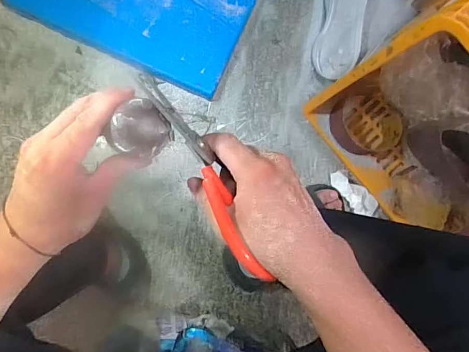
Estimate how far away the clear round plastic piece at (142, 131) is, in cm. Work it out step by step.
Edges: (116, 109), (160, 152)
Real size ≈ 4.6 cm
Apparent size = √((160 − 116)² + (152 − 109)²) = 62 px
Focal length ≈ 350 px
Depth = focal length × real size ÷ apparent size = 350 × 4.6 ÷ 62 = 26.0 cm
